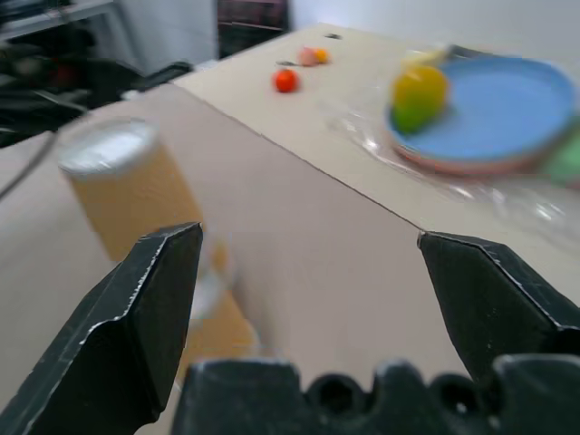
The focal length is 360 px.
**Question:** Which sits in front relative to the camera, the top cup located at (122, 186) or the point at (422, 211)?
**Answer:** The top cup located at (122, 186).

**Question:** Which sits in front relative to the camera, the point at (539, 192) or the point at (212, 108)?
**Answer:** The point at (539, 192).

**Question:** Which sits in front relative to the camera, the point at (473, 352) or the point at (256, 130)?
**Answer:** The point at (473, 352).

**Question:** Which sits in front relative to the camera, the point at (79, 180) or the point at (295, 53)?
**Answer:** The point at (79, 180).

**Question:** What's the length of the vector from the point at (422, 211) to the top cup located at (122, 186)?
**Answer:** Approximately 284 millimetres.

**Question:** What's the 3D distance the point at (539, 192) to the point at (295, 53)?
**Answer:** Approximately 572 millimetres.

